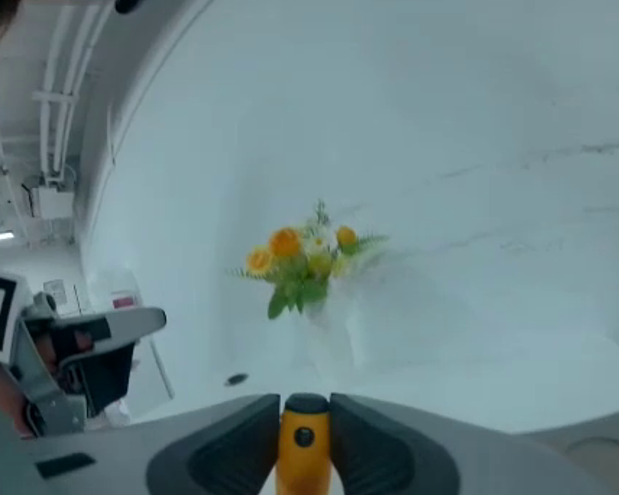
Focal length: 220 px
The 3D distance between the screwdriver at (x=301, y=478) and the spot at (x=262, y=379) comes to 42.7 cm.
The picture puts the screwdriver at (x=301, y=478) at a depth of 7.3 cm.
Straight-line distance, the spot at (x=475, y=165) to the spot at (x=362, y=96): 21.3 cm.
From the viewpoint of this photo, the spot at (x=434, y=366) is 30.4 cm away.
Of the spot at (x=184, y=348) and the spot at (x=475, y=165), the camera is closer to the spot at (x=475, y=165).
